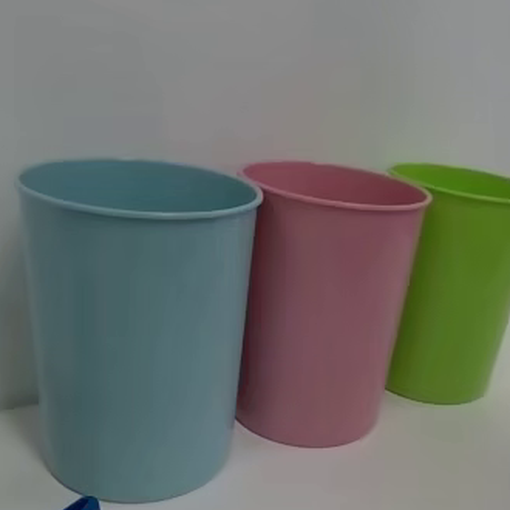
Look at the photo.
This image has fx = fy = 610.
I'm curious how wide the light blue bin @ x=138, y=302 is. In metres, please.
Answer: approximately 0.142m
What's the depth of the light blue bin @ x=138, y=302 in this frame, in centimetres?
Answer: approximately 38.5cm
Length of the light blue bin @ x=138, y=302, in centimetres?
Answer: approximately 26.8cm
